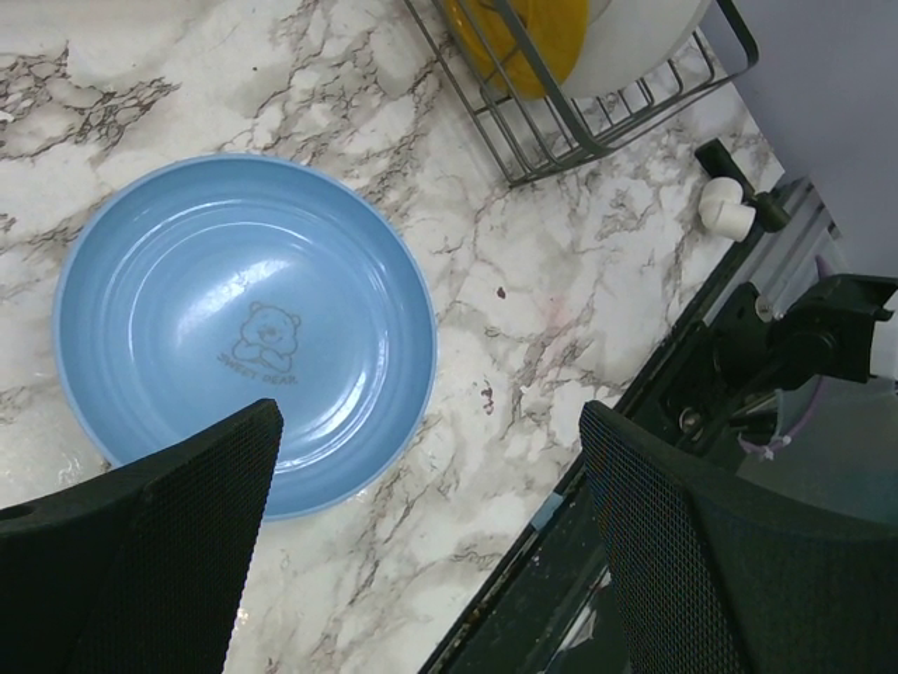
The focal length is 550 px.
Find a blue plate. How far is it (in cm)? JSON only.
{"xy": [235, 280], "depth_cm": 31.0}
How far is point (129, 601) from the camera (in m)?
0.081
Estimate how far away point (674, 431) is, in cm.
49.1
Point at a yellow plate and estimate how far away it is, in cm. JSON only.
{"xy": [553, 21], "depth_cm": 35.3}
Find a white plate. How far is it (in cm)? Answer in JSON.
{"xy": [634, 35], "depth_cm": 35.7}
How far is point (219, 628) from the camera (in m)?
0.112
